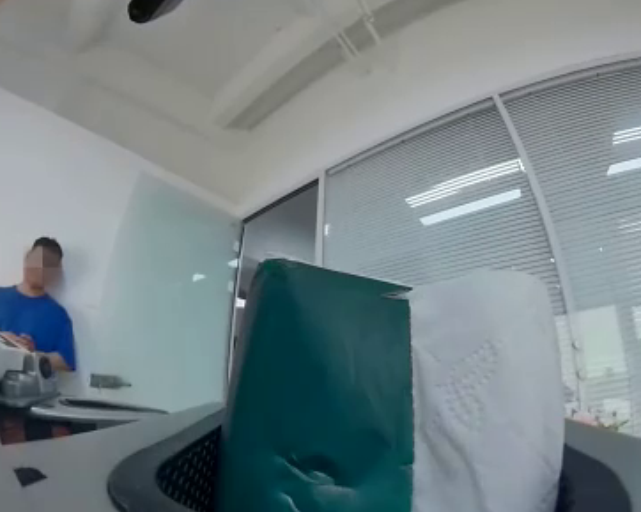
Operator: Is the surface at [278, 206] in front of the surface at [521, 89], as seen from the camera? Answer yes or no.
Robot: No.
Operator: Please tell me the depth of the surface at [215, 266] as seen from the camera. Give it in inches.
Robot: ~76in.
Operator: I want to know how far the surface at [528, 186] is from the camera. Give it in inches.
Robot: ~33in.
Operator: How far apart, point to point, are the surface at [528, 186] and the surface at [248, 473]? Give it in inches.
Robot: ~47in.
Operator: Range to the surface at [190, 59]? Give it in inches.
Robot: ~76in.
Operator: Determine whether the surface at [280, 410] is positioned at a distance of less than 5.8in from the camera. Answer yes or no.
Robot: Yes.
